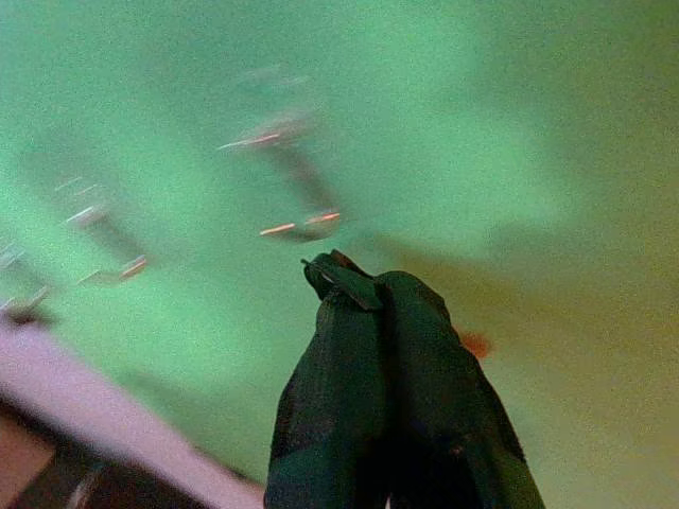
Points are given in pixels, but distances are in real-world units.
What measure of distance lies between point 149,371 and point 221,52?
0.228 metres

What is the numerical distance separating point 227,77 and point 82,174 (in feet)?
0.239

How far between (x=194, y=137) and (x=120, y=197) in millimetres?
46

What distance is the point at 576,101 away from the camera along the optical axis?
6.3cm

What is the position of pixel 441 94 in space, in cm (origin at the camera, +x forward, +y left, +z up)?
(7.1, -1.8, 2.6)

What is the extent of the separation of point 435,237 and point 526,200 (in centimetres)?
2.0

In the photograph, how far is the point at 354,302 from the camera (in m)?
0.085

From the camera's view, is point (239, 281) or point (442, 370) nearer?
point (442, 370)

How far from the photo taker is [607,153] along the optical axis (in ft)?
0.217

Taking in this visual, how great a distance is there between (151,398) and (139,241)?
206mm

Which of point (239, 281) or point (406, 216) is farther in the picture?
point (239, 281)

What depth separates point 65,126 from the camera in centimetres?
11.7

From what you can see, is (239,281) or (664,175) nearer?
(664,175)

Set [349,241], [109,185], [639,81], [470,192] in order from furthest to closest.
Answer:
1. [109,185]
2. [349,241]
3. [470,192]
4. [639,81]

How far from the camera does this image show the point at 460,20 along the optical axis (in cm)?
6.2

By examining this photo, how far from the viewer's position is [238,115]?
8.9cm

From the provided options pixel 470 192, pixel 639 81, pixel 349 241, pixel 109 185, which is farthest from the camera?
pixel 109 185

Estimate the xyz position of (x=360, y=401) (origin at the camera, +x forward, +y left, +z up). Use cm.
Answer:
(6.0, -0.3, -2.1)

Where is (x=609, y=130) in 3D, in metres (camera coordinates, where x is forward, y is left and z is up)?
(0.064, -0.041, 0.018)

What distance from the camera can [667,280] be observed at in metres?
0.077

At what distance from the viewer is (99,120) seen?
10.9cm

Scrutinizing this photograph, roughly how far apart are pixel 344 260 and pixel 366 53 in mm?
44

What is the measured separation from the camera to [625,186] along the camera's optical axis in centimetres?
6.9
